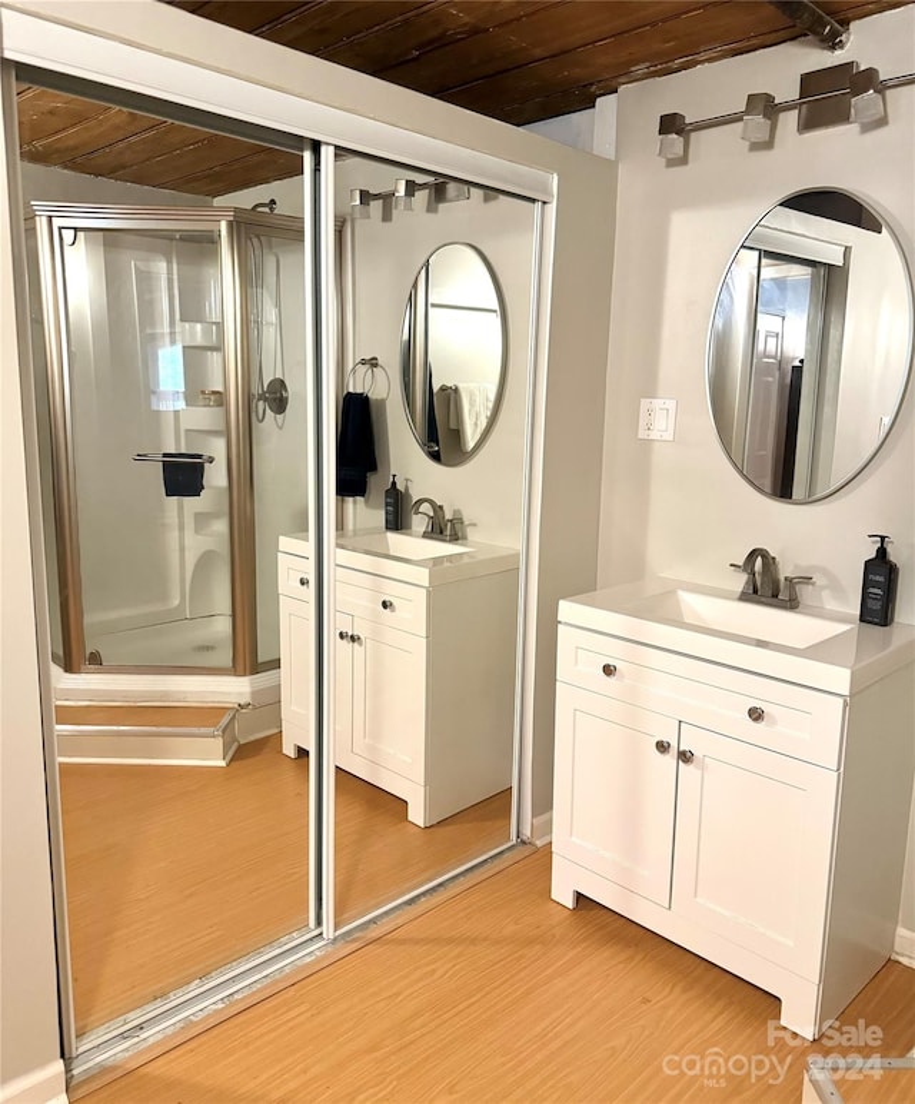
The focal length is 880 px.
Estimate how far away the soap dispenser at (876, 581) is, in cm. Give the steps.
Endpoints: (883, 534), (876, 626)
True size: about 23.0 cm
Apparent size = sqrt((883 - 876)^2 + (626 - 534)^2) = 92 px
Depth = focal length * true size / apparent size = 880 * 23.0 / 92 = 220.0 cm
